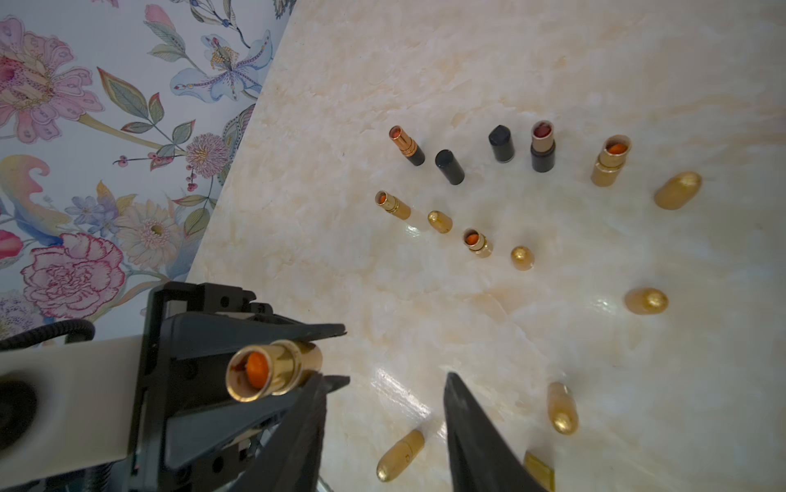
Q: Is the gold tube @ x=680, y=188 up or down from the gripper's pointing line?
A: up
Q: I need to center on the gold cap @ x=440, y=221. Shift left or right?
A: right
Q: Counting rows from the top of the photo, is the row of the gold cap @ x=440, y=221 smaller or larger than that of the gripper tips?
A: smaller
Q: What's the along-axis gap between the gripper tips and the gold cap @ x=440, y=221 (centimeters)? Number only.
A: 21.0
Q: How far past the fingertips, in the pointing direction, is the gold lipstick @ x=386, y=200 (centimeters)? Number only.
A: 23.2
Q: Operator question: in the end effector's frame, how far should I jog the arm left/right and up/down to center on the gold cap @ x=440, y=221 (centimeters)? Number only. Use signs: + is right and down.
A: [5.9, 3.1]
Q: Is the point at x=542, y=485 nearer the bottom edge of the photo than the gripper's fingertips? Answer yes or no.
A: yes
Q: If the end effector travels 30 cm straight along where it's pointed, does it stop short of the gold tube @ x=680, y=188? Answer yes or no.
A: no
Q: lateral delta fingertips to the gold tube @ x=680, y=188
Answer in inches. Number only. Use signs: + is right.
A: 8.6
